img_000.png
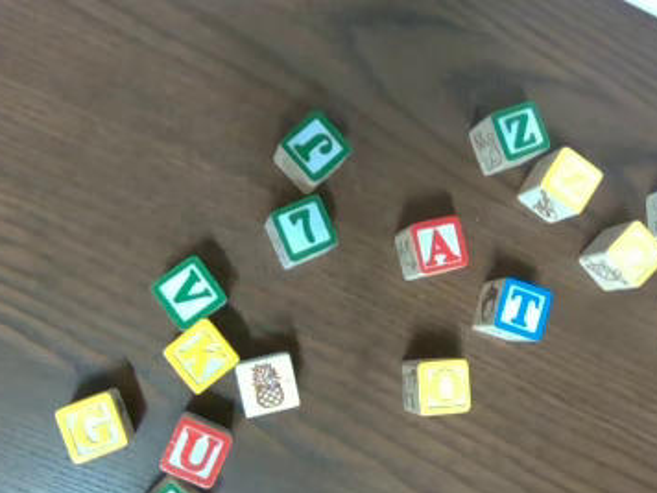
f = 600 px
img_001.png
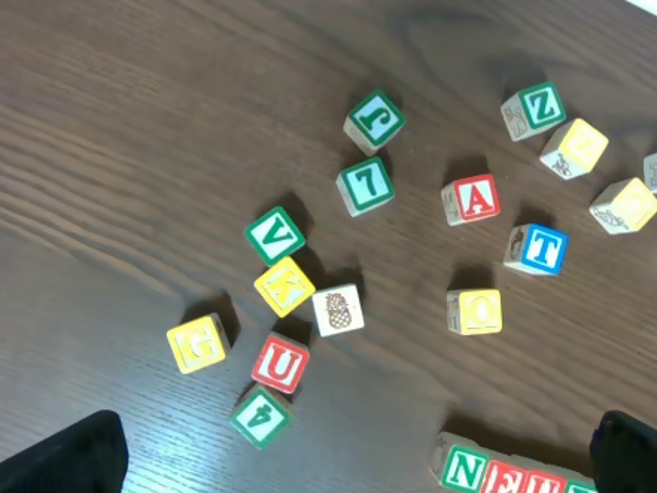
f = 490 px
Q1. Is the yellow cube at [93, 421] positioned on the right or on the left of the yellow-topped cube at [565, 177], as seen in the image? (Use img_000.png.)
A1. left

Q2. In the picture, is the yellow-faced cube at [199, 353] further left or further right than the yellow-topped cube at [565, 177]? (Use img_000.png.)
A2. left

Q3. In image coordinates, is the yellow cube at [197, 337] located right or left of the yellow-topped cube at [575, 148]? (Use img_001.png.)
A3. left

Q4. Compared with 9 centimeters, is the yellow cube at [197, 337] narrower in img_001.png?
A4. yep

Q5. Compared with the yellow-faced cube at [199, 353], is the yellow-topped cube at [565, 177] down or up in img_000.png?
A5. up

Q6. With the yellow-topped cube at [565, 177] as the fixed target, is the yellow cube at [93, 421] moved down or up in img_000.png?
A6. up

